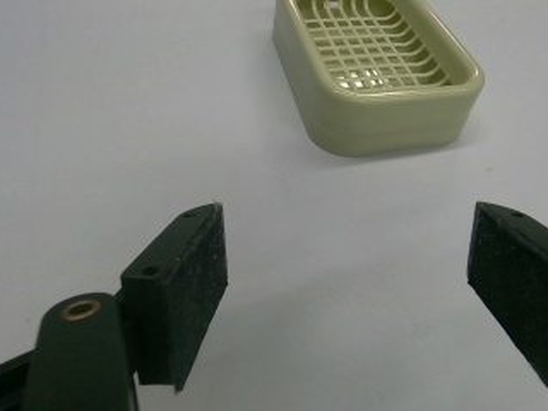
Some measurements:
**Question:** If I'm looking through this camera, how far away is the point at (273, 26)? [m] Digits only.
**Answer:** 0.237

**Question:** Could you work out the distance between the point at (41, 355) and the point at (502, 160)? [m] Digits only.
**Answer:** 0.195

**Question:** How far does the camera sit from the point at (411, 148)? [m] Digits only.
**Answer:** 0.181

